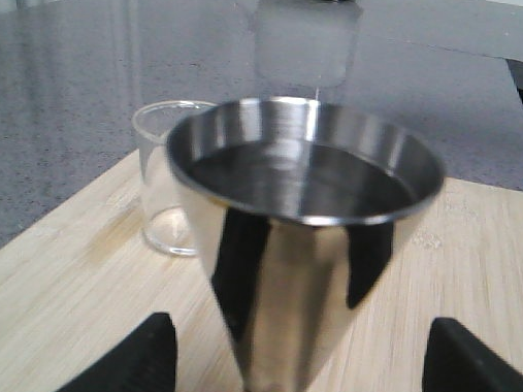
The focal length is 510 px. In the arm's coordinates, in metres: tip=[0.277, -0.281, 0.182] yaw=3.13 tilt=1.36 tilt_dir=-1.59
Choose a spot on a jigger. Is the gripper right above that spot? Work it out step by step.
Jigger: pixel (305, 192)
Where the gripper would land: (303, 349)
Gap right in the image ≈ -0.002 m
Gap up in the image ≈ 0.009 m
Image right, in the arm's axes = (cos(yaw), sin(yaw)) = (cos(3.13), sin(3.13)) = (-1.000, 0.012)
Image up, in the arm's axes = (-sin(yaw), cos(yaw)) = (-0.012, -1.000)
Move = gap right * image right + gap up * image up = -0.002 * (-1.000, 0.012) + 0.009 * (-0.012, -1.000) = (0.002, -0.009) m
Goal = tip + move = (0.277, -0.281) + (0.002, -0.009) = (0.279, -0.290) m
Distance to move = sqrt(0.002^2 + (-0.009)^2) = 0.009 m
Lined up (within 0.02 m)? 0.009 < 0.02, so yes
